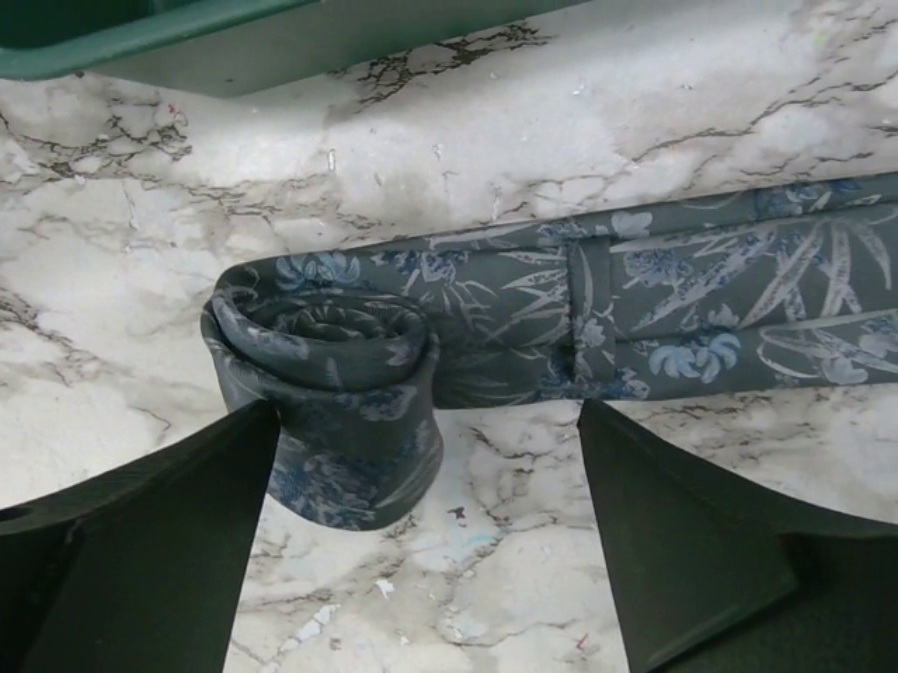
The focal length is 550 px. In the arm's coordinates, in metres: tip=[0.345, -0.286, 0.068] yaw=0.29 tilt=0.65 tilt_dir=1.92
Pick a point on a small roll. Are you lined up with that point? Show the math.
Small roll: pixel (330, 372)
Spot straight below the gripper: (429, 410)
Offset right in the picture ~ -0.024 m
Offset up in the picture ~ 0.014 m
Picture right, in the arm's axes = (cos(yaw), sin(yaw)) = (cos(0.29), sin(0.29)) = (0.958, 0.286)
Picture up, in the arm's axes = (-sin(yaw), cos(yaw)) = (-0.286, 0.958)
Move = offset right * picture right + offset up * picture up = -0.024 * (0.958, 0.286) + 0.014 * (-0.286, 0.958) = (-0.027, 0.007) m
Goal = tip + move = (0.345, -0.286) + (-0.027, 0.007) = (0.318, -0.279) m
Length of the move = sqrt((-0.027)**2 + 0.007**2) = 0.028 m
Lined up (within 0.02 m)? 0.028 >= 0.02, so no
